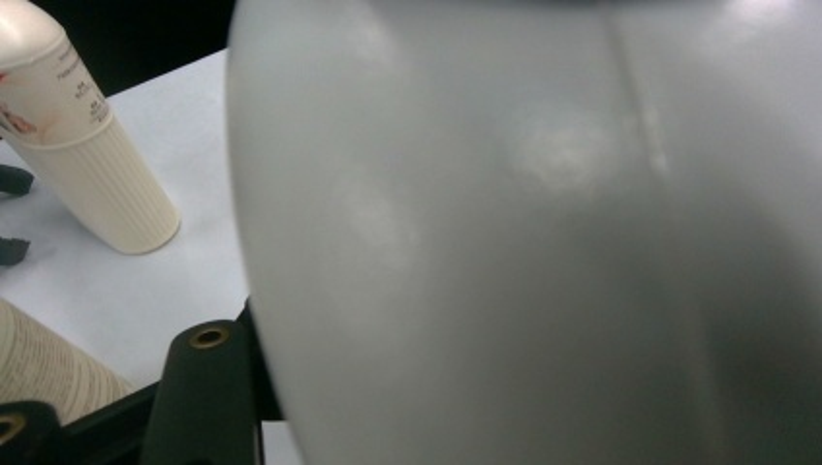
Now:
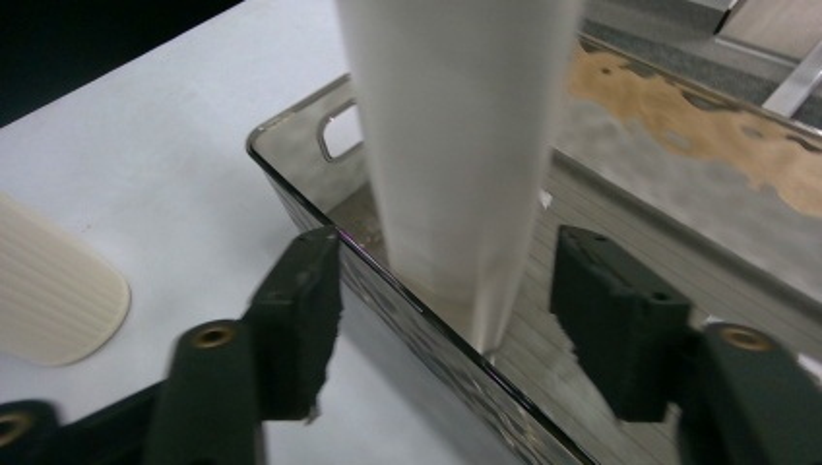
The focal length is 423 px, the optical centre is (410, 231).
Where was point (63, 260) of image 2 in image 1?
[153, 184]
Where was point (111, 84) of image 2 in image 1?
[150, 89]
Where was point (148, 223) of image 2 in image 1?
[187, 179]
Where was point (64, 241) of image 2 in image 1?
[152, 174]
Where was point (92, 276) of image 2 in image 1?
[163, 199]
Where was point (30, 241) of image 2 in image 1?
[142, 168]
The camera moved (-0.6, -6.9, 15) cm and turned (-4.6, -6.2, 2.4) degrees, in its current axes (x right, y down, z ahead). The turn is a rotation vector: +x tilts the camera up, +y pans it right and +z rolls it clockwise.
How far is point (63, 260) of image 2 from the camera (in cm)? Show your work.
Same point in image 1: (153, 184)
Lens distortion: small
Corrected for the turn = (153, 184) rotated by (4.6, 6.2, -2.4) degrees = (207, 162)
Disparity in x = 207 - 63 = 144 px
Pixels from centre = 207 - 410 = -203 px
Depth = (focal length * move right - pixels from centre * move ahead) / disparity = (423 * (-0.6) - (-203) * 15) / 144 = (-253.8 - (-3045)) / 144 = 2791.2 / 144 = 19.4 cm
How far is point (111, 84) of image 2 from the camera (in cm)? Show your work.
Same point in image 1: (150, 89)
Lens distortion: small
Corrected for the turn = (150, 89) rotated by (4.6, 6.2, -2.4) degrees = (197, 70)
Disparity in x = 197 - 111 = 86 px
Pixels from centre = 197 - 410 = -213 px
Depth = (focal length * move right - pixels from centre * move ahead) / disparity = (423 * (-0.6) - (-213) * 15) / 86 = (-253.8 - (-3195)) / 86 = 2941.2 / 86 = 34.2 cm
